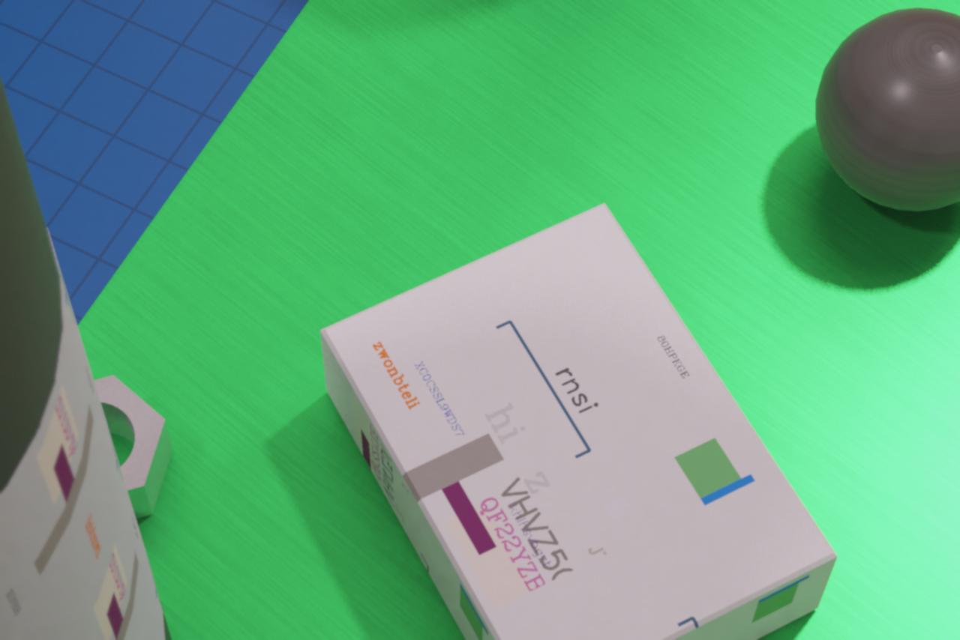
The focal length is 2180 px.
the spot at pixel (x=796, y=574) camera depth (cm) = 40.3
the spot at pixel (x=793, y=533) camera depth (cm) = 40.7
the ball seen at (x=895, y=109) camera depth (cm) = 44.2
